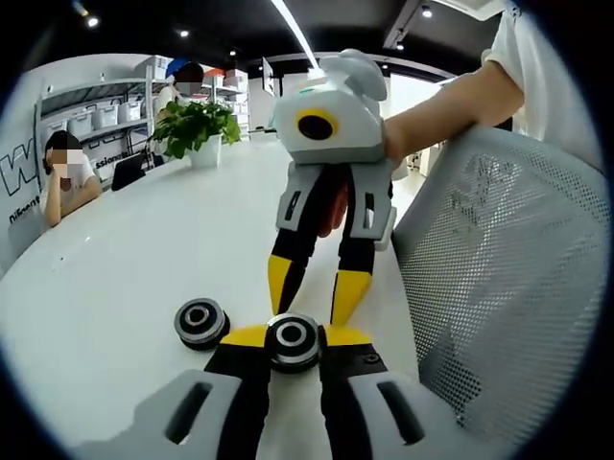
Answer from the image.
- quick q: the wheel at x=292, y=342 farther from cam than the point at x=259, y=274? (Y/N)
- N
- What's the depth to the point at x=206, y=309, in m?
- 0.137 metres
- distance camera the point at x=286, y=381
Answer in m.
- 0.108 metres
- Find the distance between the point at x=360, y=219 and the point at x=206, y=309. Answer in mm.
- 133 millimetres
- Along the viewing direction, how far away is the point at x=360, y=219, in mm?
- 136 millimetres
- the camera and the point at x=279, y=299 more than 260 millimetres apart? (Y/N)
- N
